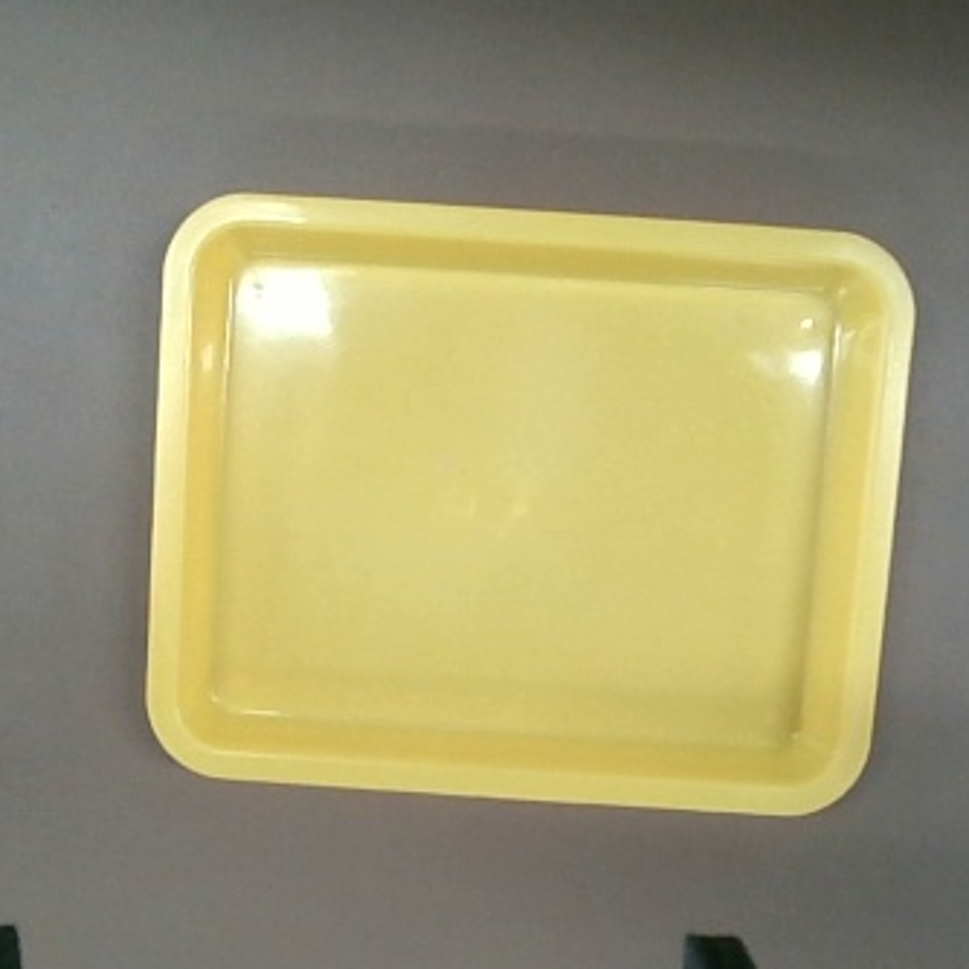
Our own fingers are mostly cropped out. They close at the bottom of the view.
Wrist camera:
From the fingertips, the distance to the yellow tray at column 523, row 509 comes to 15.0 in.
